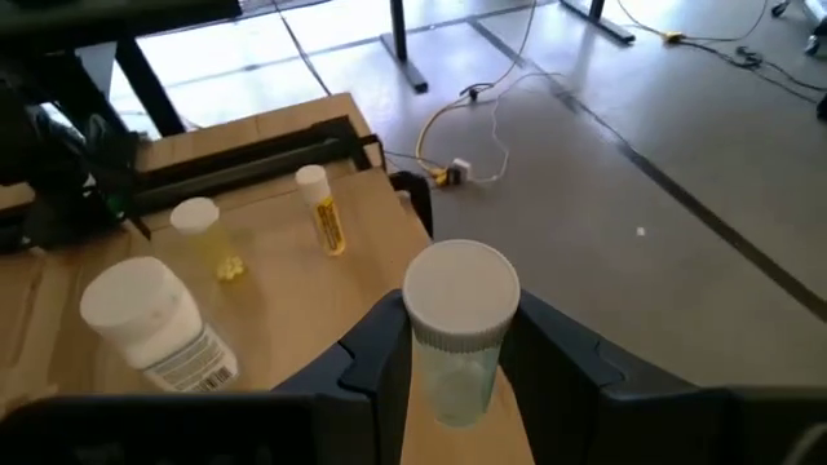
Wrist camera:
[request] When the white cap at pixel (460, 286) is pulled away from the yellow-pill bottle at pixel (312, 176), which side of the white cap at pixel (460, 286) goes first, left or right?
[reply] right
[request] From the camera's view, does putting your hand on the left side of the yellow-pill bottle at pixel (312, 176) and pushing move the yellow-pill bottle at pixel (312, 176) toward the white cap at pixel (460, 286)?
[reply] yes
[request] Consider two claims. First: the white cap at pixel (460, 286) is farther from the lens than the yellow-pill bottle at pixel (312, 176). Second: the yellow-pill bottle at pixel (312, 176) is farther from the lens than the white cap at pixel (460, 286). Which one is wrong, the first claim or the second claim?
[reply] the first claim
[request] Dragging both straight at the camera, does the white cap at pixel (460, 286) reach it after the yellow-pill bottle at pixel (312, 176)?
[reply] no
